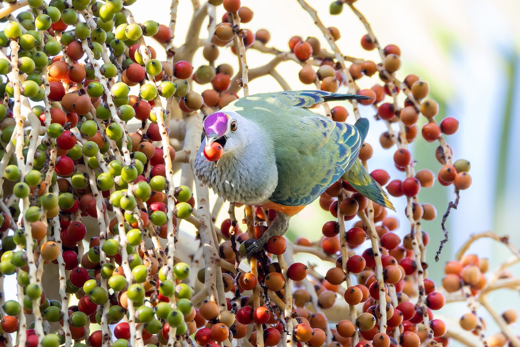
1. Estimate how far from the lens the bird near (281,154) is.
61.3 cm
